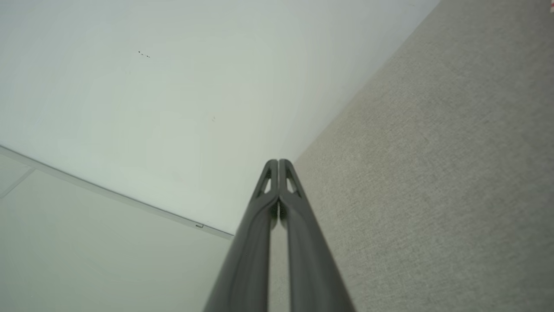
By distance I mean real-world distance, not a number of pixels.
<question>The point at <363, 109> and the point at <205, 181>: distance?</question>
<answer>~73.2 cm</answer>
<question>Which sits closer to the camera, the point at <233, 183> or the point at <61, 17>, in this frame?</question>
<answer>the point at <61, 17></answer>
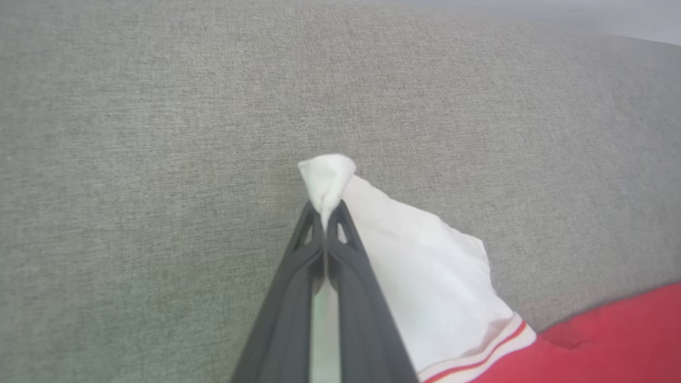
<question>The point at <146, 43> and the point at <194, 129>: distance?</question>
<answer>~6.3 cm</answer>
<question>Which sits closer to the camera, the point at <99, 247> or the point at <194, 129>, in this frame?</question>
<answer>the point at <99, 247></answer>
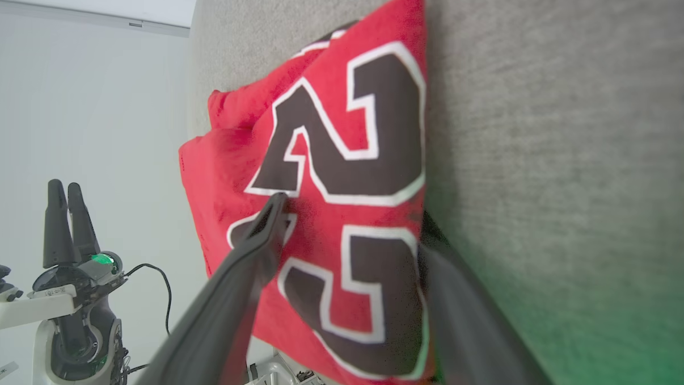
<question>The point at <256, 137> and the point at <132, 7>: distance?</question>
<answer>~92.2 cm</answer>
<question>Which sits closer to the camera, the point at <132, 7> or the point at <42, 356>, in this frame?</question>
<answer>the point at <42, 356></answer>
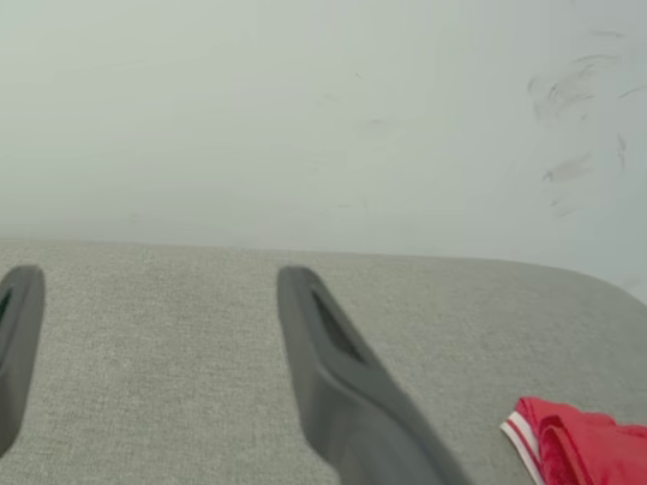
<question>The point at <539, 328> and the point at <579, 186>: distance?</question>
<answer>~32.1 cm</answer>
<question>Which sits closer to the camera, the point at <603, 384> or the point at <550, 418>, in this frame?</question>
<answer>the point at <550, 418></answer>
